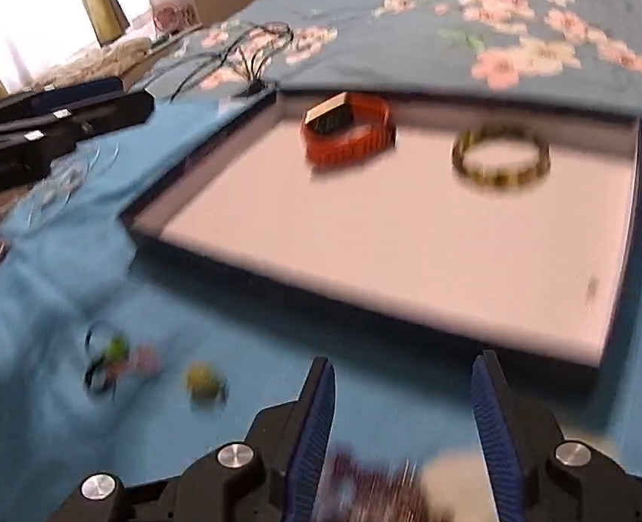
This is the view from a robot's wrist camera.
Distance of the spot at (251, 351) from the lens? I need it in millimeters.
I'd estimate 222mm.
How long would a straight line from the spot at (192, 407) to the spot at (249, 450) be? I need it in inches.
About 5.5in.
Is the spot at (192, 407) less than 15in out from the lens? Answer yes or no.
Yes.
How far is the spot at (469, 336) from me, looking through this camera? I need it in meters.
Approximately 0.156m.
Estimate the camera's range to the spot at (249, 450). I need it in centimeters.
8.0cm.
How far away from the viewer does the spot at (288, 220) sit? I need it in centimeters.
Approximately 28.7cm.
